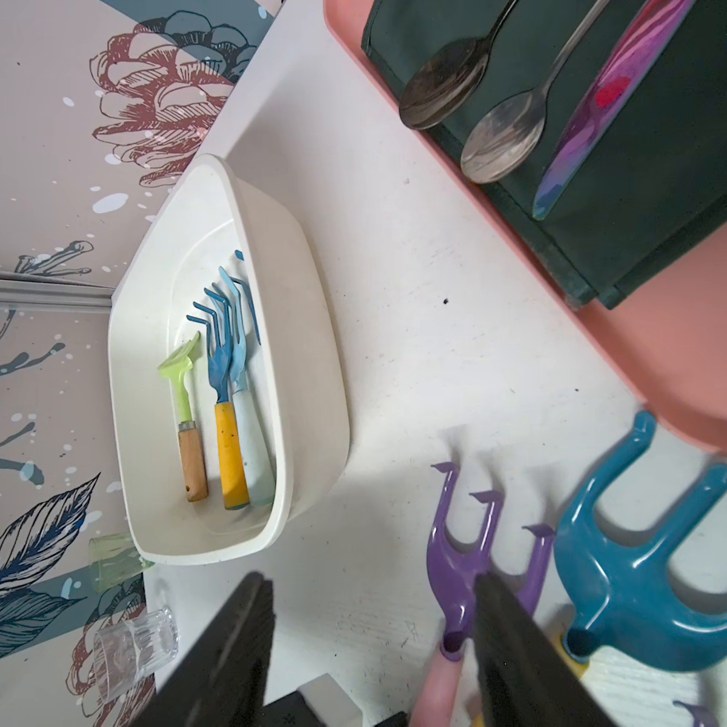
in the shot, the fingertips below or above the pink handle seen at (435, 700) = Above.
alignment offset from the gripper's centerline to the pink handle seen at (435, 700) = Right: 0.04 metres, down: 0.18 metres.
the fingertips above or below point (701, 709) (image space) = Above.
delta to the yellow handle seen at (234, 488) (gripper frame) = Left: 0.13 metres, down: 0.20 metres, forward: 0.25 metres.
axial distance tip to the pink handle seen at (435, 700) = 0.07 metres.
